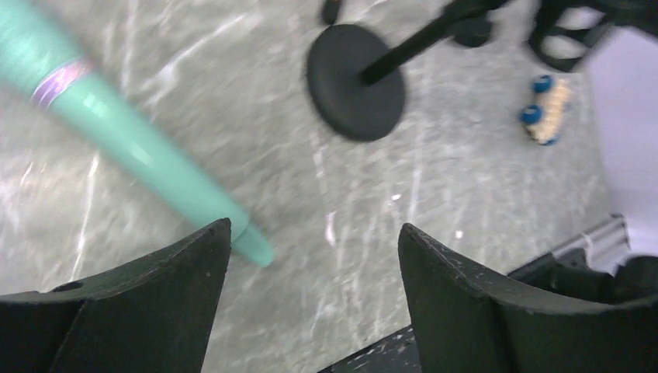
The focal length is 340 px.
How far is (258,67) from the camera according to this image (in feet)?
0.925

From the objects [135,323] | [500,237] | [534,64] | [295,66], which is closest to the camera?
[135,323]

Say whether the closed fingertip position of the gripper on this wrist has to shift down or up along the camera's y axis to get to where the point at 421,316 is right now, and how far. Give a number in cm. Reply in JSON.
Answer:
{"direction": "down", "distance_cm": 2.6}

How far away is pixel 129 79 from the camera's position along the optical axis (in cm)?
23.2

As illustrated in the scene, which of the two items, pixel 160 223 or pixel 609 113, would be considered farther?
pixel 609 113

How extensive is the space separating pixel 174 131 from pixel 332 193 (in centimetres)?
14.2

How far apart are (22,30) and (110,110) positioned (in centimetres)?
5.2

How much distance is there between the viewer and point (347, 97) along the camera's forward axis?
12.22 inches

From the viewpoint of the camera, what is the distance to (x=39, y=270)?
0.202 metres

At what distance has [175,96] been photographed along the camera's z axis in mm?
247

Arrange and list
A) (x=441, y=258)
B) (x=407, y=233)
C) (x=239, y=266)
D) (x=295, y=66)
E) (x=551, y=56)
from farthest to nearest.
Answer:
1. (x=295, y=66)
2. (x=239, y=266)
3. (x=551, y=56)
4. (x=407, y=233)
5. (x=441, y=258)

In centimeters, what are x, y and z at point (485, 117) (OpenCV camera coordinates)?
(20.6, -9.3, 43.7)

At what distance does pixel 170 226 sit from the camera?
0.240m

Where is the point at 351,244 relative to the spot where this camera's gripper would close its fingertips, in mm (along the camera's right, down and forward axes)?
(29, 35, 169)

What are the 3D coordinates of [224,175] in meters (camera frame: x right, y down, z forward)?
(-0.081, -0.010, 0.262)

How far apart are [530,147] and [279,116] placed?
0.394m

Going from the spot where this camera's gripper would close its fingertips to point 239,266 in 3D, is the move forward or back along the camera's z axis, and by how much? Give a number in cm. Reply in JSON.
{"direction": "forward", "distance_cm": 11.4}

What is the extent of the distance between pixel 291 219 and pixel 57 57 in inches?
7.35

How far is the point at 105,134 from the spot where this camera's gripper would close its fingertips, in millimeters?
142

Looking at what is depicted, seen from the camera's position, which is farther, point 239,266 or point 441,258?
point 239,266

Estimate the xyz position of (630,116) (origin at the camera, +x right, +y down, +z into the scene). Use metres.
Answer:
(0.547, -0.129, 0.599)

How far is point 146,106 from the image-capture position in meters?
0.237

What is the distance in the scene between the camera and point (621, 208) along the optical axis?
25.18 inches

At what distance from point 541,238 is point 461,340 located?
1.633 feet

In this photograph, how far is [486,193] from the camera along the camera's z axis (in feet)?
1.405

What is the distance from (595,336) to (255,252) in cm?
22.3

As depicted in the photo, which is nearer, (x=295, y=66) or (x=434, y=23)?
(x=434, y=23)
